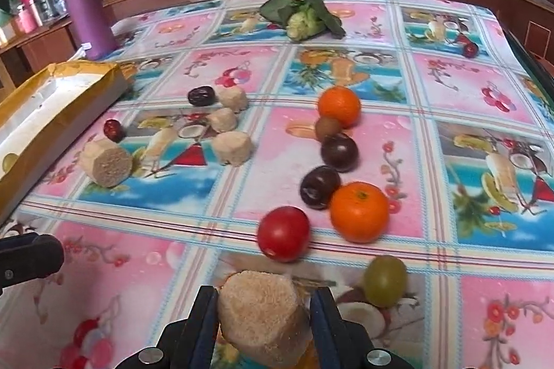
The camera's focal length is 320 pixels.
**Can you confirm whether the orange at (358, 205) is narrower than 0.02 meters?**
no

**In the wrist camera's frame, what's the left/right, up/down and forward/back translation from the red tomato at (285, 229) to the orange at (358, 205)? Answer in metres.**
right 0.040, then up 0.012, then forward 0.000

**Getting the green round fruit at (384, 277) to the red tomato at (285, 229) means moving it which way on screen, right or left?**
left

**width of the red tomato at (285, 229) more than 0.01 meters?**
yes

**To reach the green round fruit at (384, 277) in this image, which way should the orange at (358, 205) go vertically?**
down

